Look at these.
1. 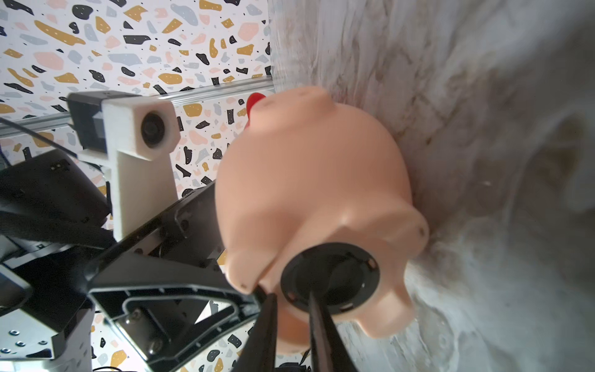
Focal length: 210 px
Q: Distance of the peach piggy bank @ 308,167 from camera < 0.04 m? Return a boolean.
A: false
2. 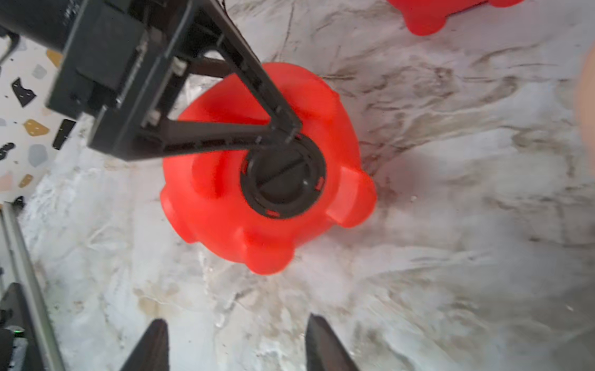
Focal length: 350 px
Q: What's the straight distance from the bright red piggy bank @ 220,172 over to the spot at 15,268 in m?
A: 0.457
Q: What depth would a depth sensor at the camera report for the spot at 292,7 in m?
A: 0.339
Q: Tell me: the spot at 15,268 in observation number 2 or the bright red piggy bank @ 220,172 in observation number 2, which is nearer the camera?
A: bright red piggy bank @ 220,172 in observation number 2
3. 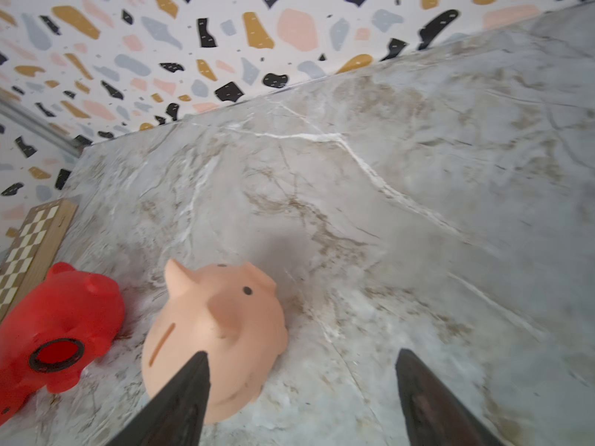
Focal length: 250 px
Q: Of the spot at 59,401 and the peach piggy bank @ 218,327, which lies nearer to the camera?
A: peach piggy bank @ 218,327
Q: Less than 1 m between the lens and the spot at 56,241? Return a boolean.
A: true
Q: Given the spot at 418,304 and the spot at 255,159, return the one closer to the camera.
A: spot at 418,304
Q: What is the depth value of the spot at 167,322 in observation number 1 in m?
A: 0.111
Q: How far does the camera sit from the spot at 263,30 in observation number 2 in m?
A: 0.349
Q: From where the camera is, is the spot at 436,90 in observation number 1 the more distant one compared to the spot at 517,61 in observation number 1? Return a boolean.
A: true
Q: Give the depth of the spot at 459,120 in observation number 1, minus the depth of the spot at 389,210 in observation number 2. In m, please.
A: -0.152
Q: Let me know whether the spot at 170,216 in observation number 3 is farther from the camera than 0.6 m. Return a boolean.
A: false
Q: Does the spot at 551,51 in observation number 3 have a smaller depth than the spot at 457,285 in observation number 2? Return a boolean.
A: false
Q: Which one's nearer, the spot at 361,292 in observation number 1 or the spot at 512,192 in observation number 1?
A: spot at 512,192 in observation number 1
